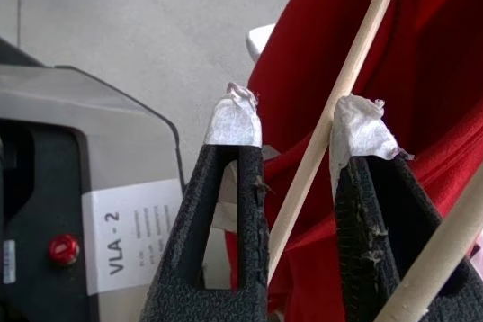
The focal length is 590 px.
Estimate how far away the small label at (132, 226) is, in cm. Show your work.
True span ≈ 10.0 cm
Endpoints: (130, 185), (137, 285)
Span in pixels = √((137 − 130)² + (285 − 185)²) = 100 px
Distance = focal length × true span / span in pixels = 590 × 10.0 / 100 = 59.0 cm
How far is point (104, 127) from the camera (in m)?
0.63
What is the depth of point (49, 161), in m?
0.61
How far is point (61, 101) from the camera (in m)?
0.64
